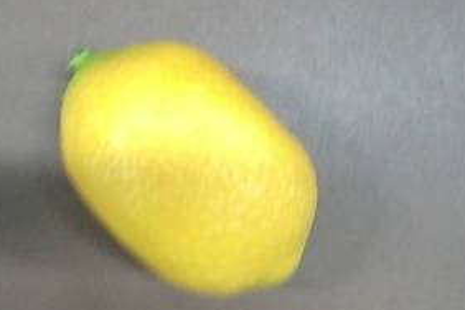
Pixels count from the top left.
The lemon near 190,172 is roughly 54 mm across.
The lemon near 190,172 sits 161 mm from the camera.
